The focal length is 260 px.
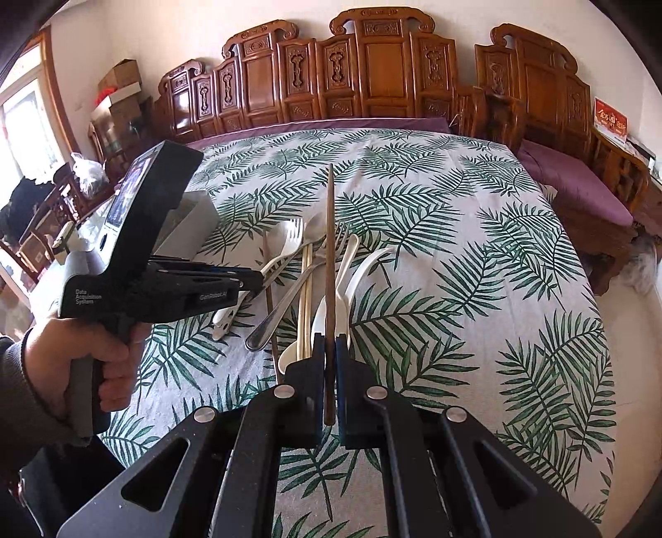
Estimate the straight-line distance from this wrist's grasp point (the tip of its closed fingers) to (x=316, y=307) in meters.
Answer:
0.108

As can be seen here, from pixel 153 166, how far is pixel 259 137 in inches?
27.57

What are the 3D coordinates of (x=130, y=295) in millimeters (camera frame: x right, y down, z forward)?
(-104, 8, 103)

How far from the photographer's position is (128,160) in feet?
4.245

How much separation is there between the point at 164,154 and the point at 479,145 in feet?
2.103

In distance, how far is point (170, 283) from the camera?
124 millimetres

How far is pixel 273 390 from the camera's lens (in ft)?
0.262

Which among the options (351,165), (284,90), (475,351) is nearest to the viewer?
(475,351)

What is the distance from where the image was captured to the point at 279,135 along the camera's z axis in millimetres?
651

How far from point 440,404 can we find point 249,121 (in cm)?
162.3

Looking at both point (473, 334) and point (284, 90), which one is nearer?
point (473, 334)

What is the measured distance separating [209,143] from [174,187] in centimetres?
149.9

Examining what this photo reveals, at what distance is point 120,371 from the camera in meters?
0.121

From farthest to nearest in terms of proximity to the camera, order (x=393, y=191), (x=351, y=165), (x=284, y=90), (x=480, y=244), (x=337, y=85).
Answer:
(x=284, y=90) > (x=337, y=85) > (x=351, y=165) > (x=393, y=191) > (x=480, y=244)

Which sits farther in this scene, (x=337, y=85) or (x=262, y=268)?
(x=337, y=85)

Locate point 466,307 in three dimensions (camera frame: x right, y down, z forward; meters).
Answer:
(0.128, 0.027, 0.214)

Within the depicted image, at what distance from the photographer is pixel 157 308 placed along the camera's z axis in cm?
11.2

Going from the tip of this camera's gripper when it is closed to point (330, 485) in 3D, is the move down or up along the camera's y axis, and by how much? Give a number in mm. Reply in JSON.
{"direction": "down", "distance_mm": 107}

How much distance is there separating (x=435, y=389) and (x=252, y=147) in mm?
698

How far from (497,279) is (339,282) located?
16.9 cm

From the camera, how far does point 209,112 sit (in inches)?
50.73

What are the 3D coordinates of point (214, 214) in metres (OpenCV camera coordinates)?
(-0.175, -0.098, 0.350)

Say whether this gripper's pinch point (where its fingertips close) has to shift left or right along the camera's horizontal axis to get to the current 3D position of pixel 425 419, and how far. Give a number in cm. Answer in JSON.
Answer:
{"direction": "right", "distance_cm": 3.0}

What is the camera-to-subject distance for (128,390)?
12.9 centimetres

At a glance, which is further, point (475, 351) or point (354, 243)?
point (354, 243)

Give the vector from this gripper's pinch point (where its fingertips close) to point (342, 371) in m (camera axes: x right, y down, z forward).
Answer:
(0.004, -0.001, -0.037)

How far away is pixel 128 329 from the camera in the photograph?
0.108m
